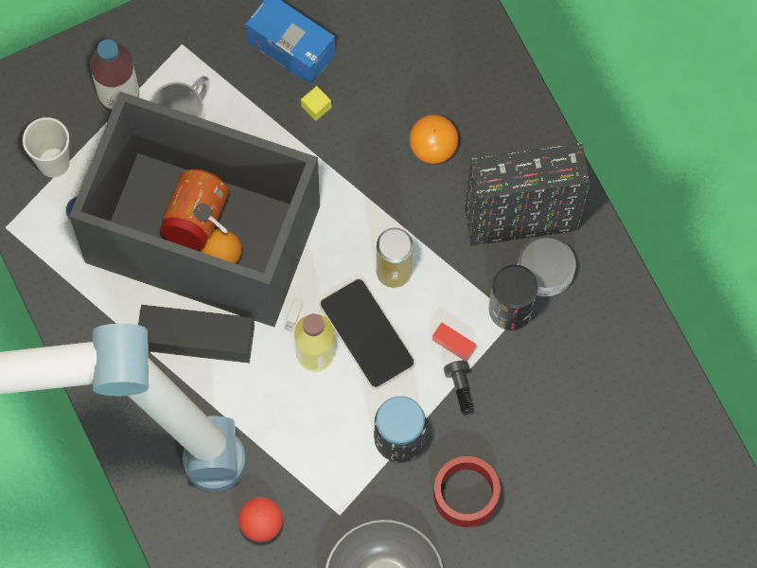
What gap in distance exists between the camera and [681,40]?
4.840 meters

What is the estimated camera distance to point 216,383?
375.0 cm

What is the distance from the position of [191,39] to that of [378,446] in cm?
71.0

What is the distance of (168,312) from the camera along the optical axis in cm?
372.8

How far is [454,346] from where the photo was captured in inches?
147.35

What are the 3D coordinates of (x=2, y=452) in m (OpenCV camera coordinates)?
(-0.678, 0.304, 4.600)

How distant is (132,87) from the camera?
3.813 metres

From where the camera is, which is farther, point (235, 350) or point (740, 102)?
point (740, 102)

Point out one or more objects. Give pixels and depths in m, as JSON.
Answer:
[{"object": "can", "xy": [394, 257], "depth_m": 3.667}, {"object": "block", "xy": [316, 103], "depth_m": 3.844}]

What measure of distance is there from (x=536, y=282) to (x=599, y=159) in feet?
3.729

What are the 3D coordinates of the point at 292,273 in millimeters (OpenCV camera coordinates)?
(-127, -16, 3773)

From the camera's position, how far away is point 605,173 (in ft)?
15.621

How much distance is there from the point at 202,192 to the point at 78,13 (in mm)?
1231

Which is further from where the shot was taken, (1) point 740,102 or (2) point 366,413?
(1) point 740,102

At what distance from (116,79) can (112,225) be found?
271mm

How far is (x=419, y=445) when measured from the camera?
12.028ft

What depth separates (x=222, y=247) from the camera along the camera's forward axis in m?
3.744

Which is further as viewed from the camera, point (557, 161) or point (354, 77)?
point (354, 77)
